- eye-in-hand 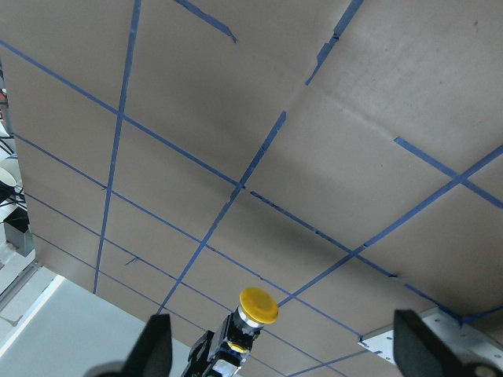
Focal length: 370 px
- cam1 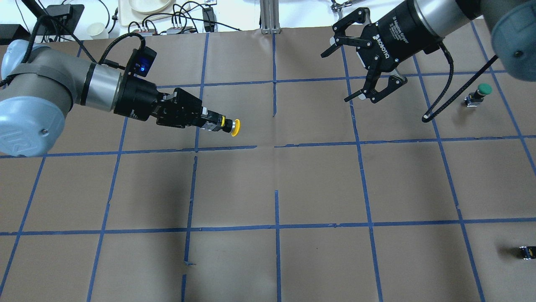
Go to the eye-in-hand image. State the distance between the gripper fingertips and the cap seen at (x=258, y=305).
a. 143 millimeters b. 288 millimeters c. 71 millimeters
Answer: b. 288 millimeters
